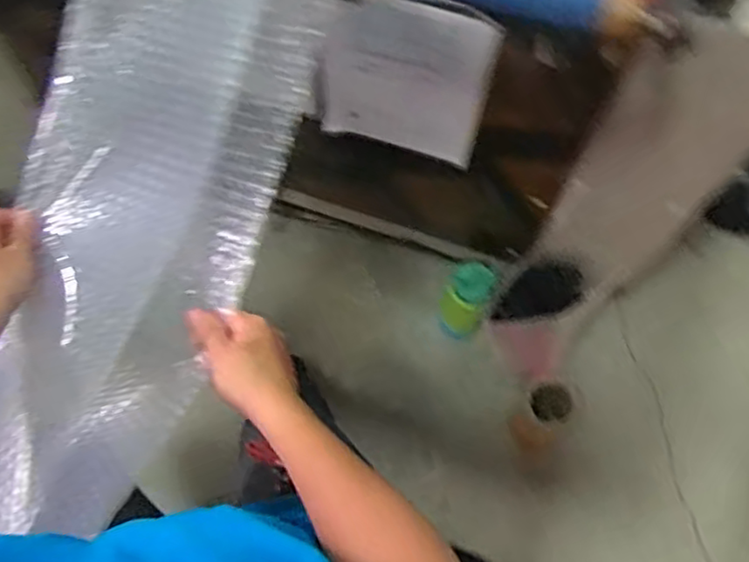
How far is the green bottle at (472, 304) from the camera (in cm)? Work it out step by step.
Edges: (481, 262), (451, 335)
Real size ≈ 14.5 cm
Apparent size = √((481 − 451)² + (335 − 262)²) = 79 px
Focal length ≈ 690 px
Distance from the camera = focal length × real size ÷ apparent size = 690 × 14.5 ÷ 79 = 126.6 cm
